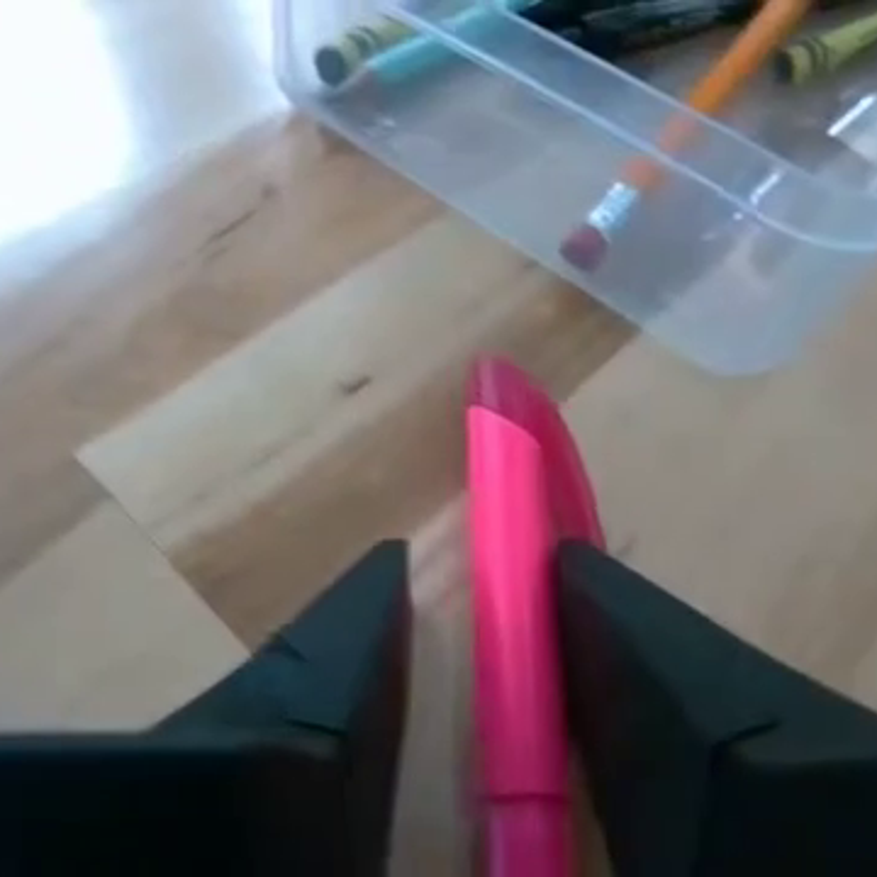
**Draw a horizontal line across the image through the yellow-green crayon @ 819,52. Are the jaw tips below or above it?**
below

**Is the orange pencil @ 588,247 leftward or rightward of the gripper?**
right

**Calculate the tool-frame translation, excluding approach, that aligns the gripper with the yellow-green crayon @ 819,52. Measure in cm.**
right: 8.2 centimetres, then up: 7.9 centimetres

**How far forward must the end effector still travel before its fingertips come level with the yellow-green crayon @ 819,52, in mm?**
104 millimetres

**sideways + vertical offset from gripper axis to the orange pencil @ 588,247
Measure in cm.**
right: 2.0 centimetres, then up: 4.0 centimetres

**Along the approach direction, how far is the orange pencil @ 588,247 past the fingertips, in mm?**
49 millimetres

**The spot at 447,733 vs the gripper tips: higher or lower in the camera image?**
lower

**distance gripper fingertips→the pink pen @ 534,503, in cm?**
1.4 centimetres

